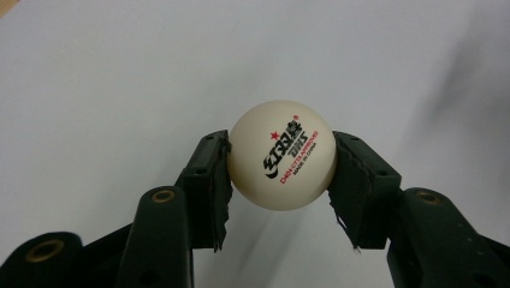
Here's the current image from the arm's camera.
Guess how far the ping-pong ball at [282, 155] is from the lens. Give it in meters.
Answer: 0.071 m
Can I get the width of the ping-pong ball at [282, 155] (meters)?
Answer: 0.033 m
